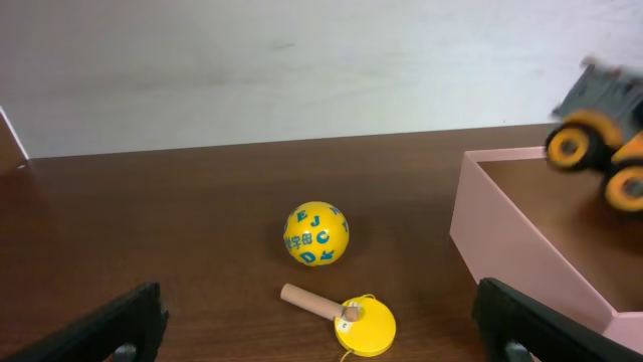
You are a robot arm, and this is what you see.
Operator: The yellow lettered ball: still ahead of the fingertips after they advance 45cm in the direction they face?
Robot: No.
Operator: Hey, is the disc within 45cm of your fingertips right now?
Robot: Yes.
Operator: Align with the wooden handle: left or right?
Robot: Left.
Operator: How far in front of the tool tip does the wooden handle sit along the gripper's axis, ignoring sideways offset?
Robot: 14.3cm.
Operator: Give the horizontal offset in the image from the fingertips to the yellow lettered ball.
Robot: Left: 0.7cm.
